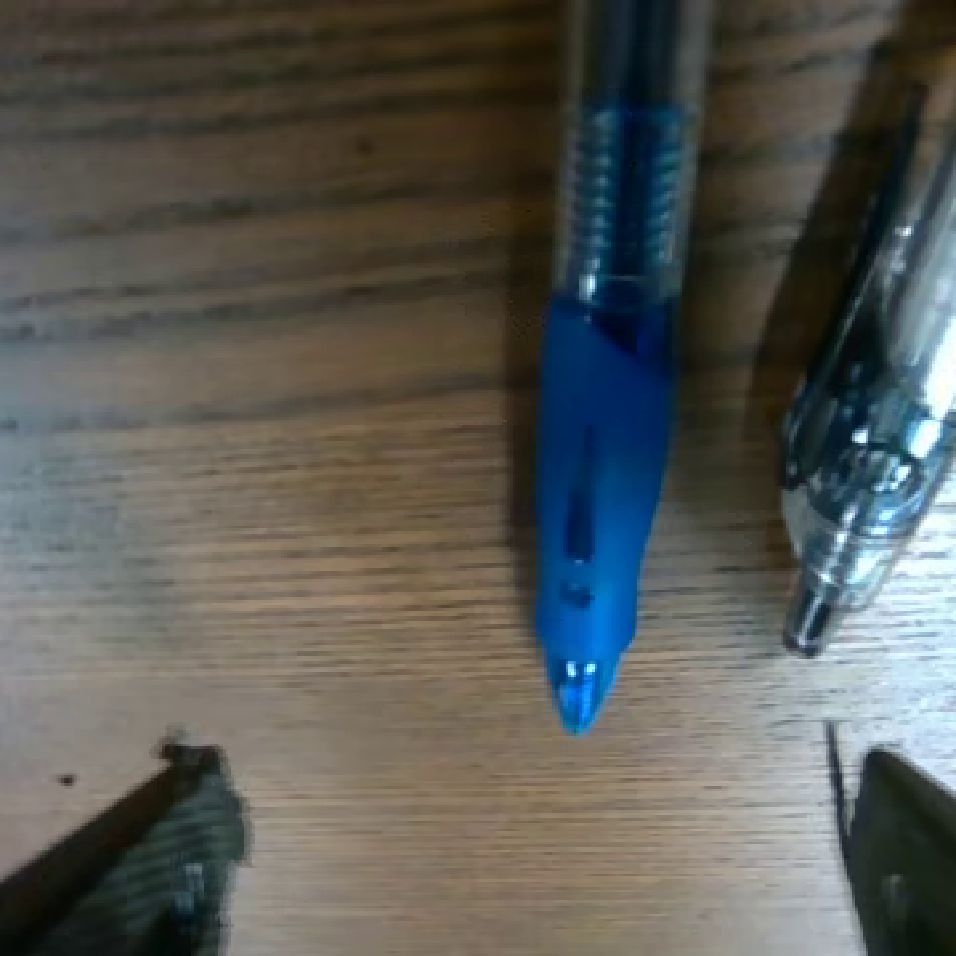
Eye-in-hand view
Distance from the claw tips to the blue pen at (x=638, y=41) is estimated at 7.4 cm.
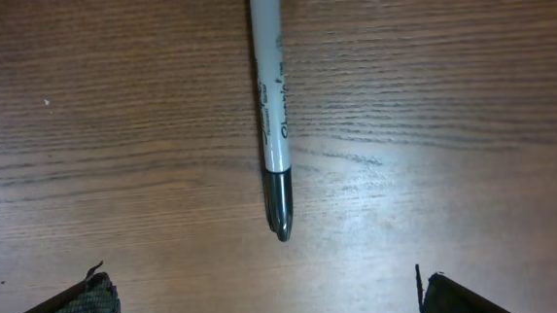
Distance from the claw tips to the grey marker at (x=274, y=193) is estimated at 7.3 cm.
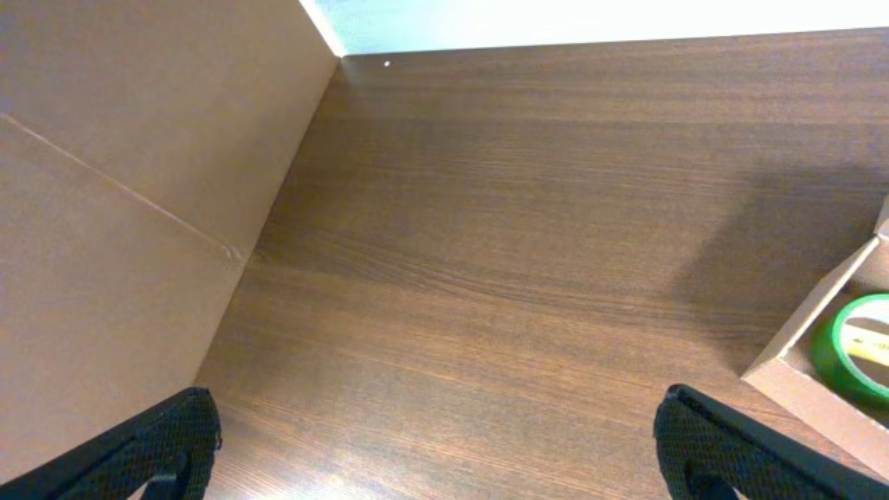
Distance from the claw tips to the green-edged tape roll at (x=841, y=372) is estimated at 44.8 cm.
